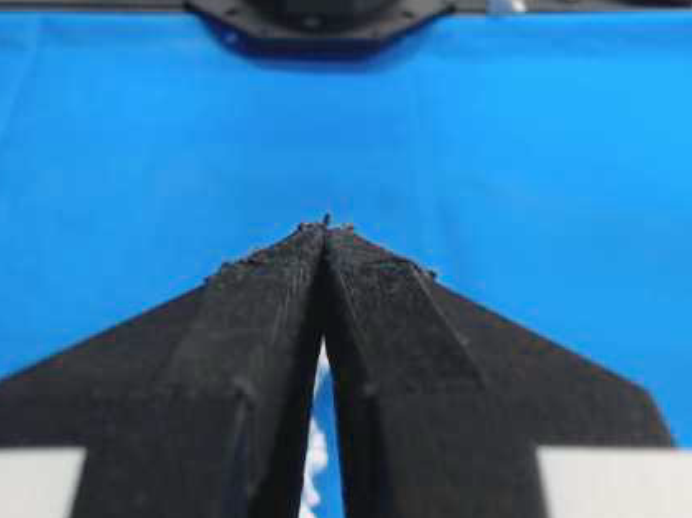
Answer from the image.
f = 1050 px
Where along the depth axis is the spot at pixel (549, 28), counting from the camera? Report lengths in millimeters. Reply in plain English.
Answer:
The spot at pixel (549, 28) is at a depth of 737 mm.
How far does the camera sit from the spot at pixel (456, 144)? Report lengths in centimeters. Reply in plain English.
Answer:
In camera coordinates, the spot at pixel (456, 144) has a depth of 63.5 cm.
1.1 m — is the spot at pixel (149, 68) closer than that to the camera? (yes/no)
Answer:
Yes.
